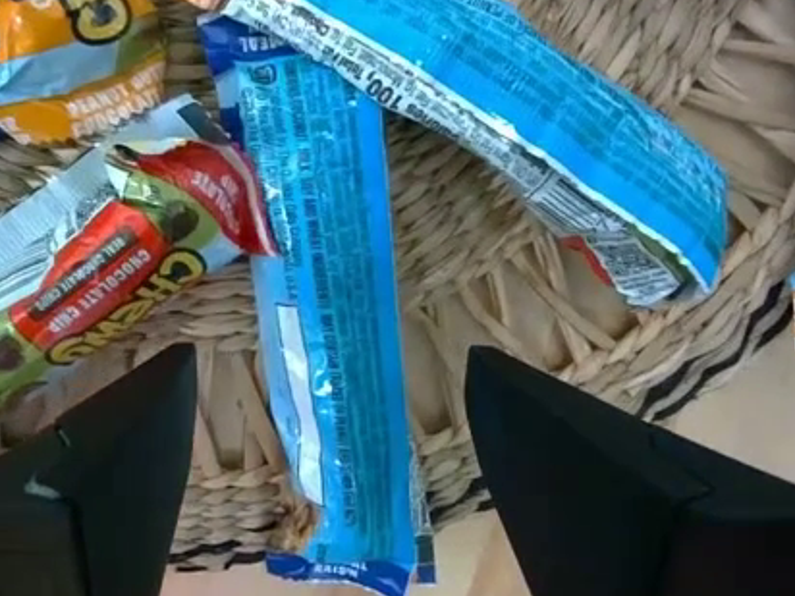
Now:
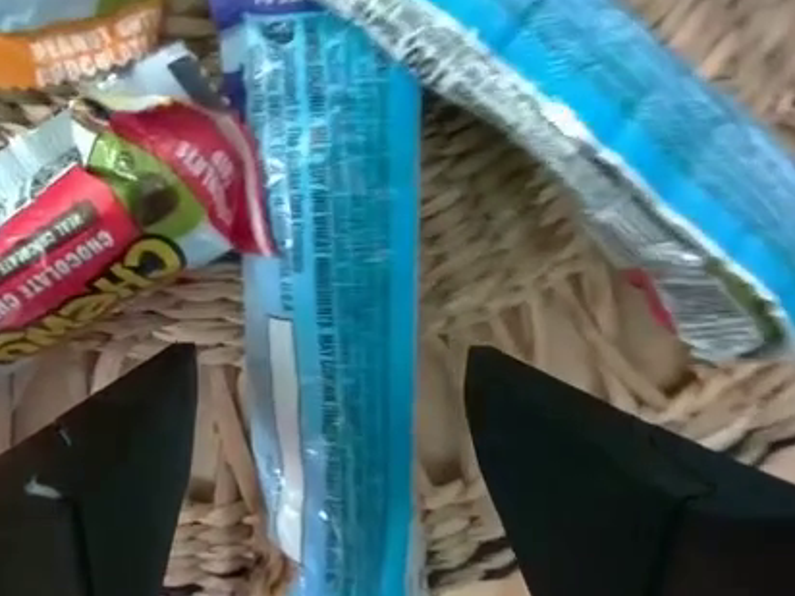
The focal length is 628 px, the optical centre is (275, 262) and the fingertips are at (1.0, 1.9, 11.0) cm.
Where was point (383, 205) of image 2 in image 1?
[360, 206]
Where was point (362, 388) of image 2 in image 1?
[360, 355]
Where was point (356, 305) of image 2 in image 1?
[347, 288]
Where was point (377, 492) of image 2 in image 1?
[379, 439]
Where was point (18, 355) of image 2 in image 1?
[77, 357]
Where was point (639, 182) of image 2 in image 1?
[562, 168]
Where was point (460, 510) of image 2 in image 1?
[452, 452]
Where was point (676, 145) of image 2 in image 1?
[588, 137]
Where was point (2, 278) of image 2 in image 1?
[65, 295]
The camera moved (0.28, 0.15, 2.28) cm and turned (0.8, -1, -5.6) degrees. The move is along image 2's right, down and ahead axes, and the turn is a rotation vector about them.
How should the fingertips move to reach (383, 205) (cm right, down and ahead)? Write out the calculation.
In image 1: (360, 206)
Lens distortion: small
Without the rotation = (360, 206) rotated by (-0.8, 1, 5.6) degrees = (376, 224)
Parallax in y = 224 - 205 = 19 px
Pixels from centre = 224 - 262 = -38 px
Depth = (focal length * move down - pixels from centre * move ahead) / parallax = (628 * 0.15 - (-38) * 2.28) / 19 = (94.2 - (-86.64)) / 19 = 180.84 / 19 = 9.5 cm
Right of the camera = (x - centre x) * depth / focal length = (383 - 275) * 9.5 / 628 = 1.6 cm
Down from the camera = (y - centre y) * depth / focal length = (205 - 262) * 9.5 / 628 = -0.9 cm
From the fingertips = (right, down, depth) - fingertips = (1.6, -0.9, 9.5) - (1.0, 1.9, 11.0) = (0.6, -2.8, -1.5) cm
If I closed now, would that point be between the fingertips? no
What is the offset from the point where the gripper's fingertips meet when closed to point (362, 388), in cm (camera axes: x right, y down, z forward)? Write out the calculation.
In image 1: (360, 355)
Lens distortion: small
Without the rotation = (360, 355) rotated by (-0.8, 1, 5.6) degrees = (361, 373)
Parallax in y = 373 - 388 = -15 px
Pixels from centre = 373 - 262 = 111 px
Depth = (focal length * move down - pixels from centre * move ahead) / parallax = (628 * 0.15 - 111 * 2.28) / (-15) = (94.2 - 253.08) / (-15) = -158.88 / (-15) = 10.6 cm
Right of the camera = (x - centre x) * depth / focal length = (362 - 275) * 10.6 / 628 = 1.5 cm
Down from the camera = (y - centre y) * depth / focal length = (388 - 262) * 10.6 / 628 = 2.1 cm
From the fingertips = (right, down, depth) - fingertips = (1.5, 2.1, 10.6) - (1.0, 1.9, 11.0) = (0.5, 0.2, -0.4) cm
If I closed now, would that point be between the fingertips? yes
